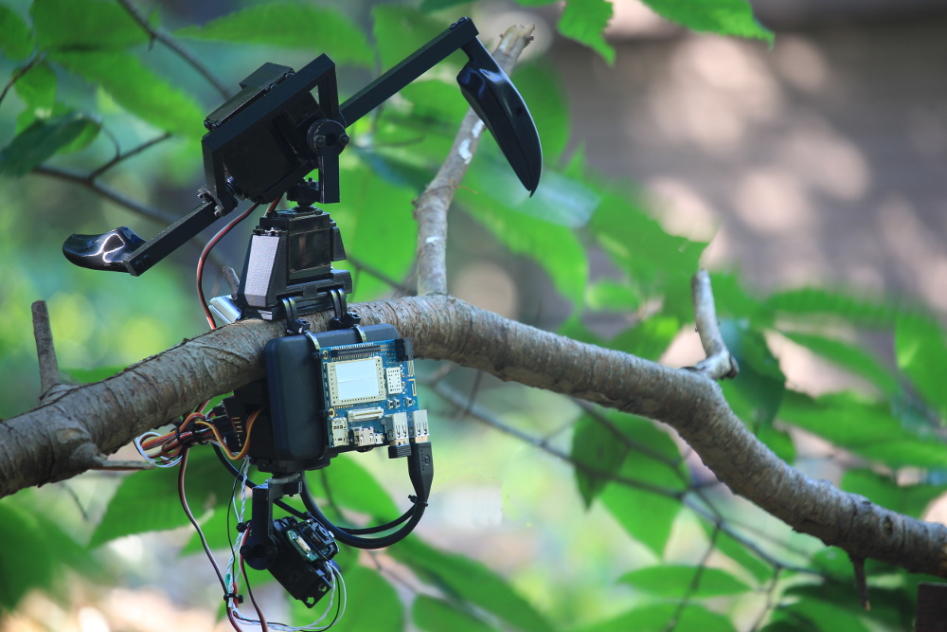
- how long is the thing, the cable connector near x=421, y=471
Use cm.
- That's around 2.9 cm.
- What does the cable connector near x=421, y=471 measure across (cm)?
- About 1.1 cm.
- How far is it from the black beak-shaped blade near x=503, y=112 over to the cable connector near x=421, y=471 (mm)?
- About 183 mm.
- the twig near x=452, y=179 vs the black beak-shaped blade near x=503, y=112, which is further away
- The twig is further.
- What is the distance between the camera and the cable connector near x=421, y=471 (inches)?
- Depth: 22.1 in.
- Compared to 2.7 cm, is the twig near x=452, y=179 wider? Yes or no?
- no
